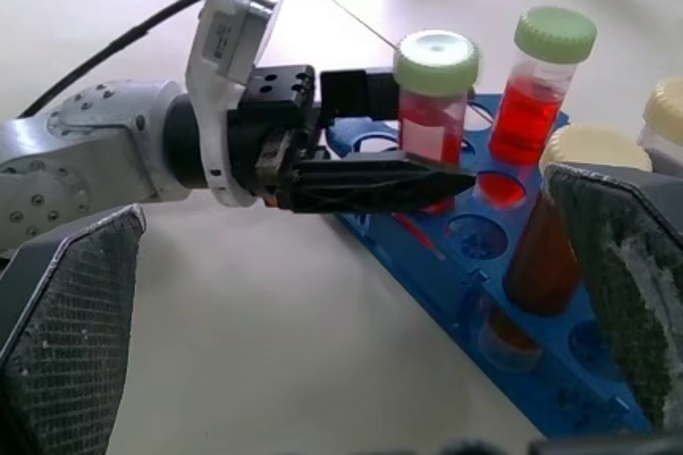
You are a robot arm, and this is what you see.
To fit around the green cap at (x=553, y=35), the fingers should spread 31 mm.
